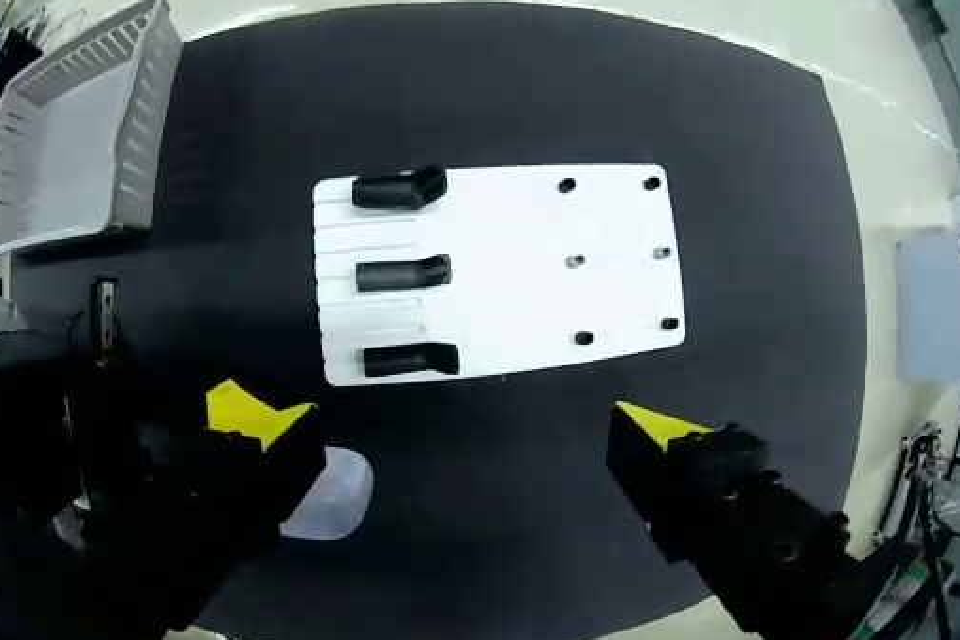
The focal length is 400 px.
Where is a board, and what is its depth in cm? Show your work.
Location: (521, 237)
Opposite edges: (488, 166), (506, 374)
Size in the image = √((506 - 488)² + (374 - 166)²) = 209 px
Actual size ≈ 16.1 cm
Distance = focal length × actual size / size in the image = 400 × 16.1 / 209 = 30.8 cm
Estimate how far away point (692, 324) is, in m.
0.320
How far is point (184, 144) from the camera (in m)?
0.287
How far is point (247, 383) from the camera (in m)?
0.275
